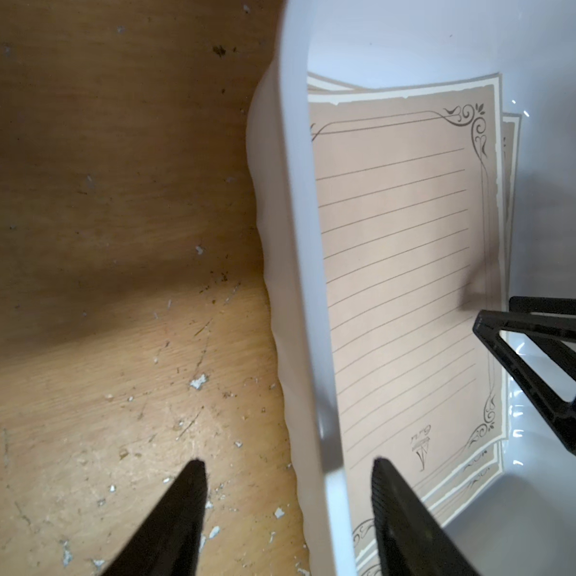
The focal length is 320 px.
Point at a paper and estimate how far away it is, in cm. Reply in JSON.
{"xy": [406, 149], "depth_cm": 17.9}
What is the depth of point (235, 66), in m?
0.137
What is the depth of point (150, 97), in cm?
12.4
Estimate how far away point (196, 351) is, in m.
0.145
